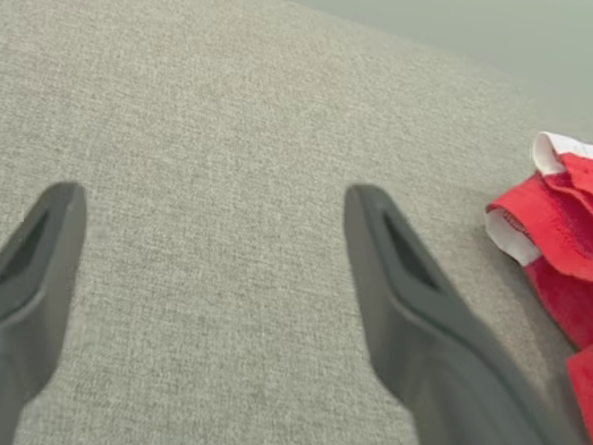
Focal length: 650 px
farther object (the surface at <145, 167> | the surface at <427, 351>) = The surface at <145, 167>
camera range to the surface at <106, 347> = 0.192 metres
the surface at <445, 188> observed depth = 0.322 metres
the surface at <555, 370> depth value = 0.266 metres
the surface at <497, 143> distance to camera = 0.382 metres
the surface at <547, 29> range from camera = 0.808 metres
